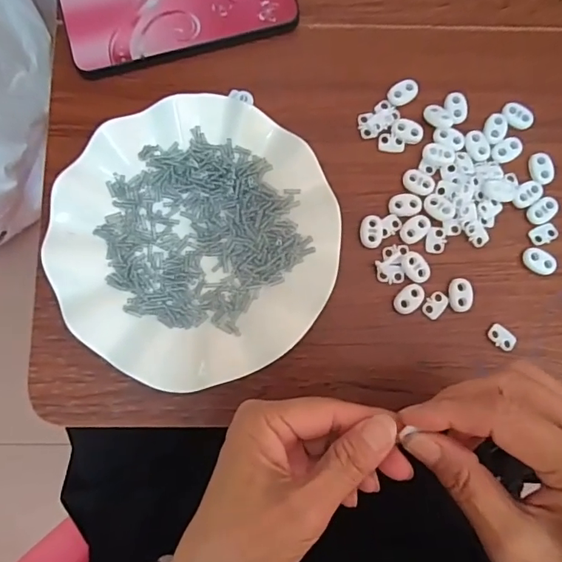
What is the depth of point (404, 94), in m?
0.348
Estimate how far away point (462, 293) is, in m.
0.330
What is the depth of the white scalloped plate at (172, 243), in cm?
32.3
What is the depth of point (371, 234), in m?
0.334
